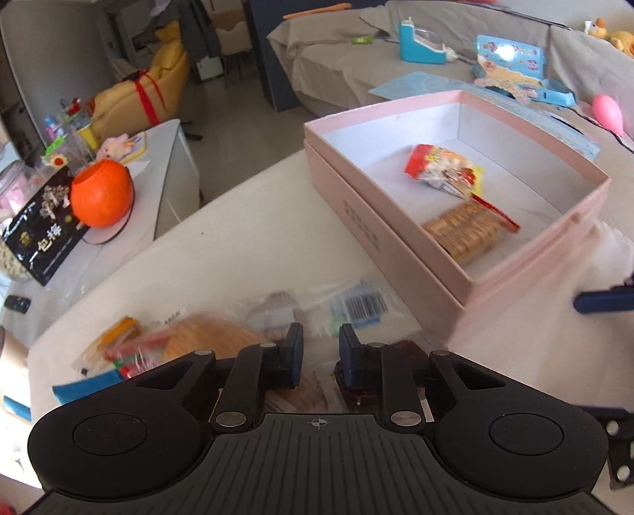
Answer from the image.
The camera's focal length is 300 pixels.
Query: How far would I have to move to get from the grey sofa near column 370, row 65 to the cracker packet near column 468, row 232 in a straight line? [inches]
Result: around 39.6 inches
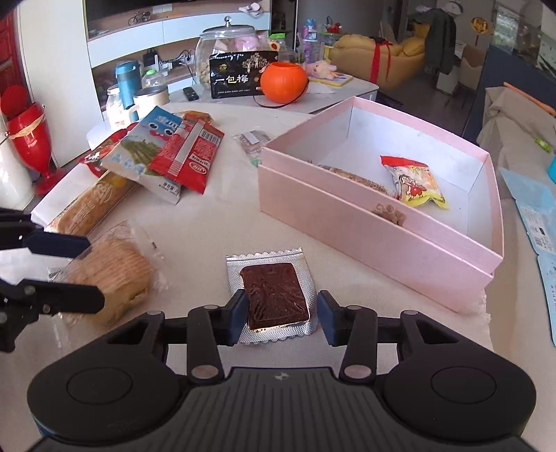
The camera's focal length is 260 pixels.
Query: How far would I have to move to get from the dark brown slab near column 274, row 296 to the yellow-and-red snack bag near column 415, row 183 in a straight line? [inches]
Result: around 8.2 inches
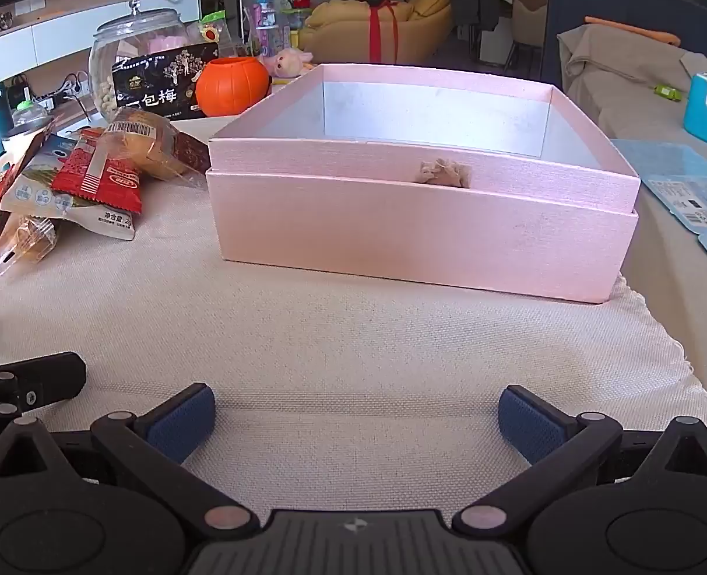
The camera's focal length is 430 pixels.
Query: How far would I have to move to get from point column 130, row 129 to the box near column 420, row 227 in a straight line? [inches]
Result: around 8.6 inches
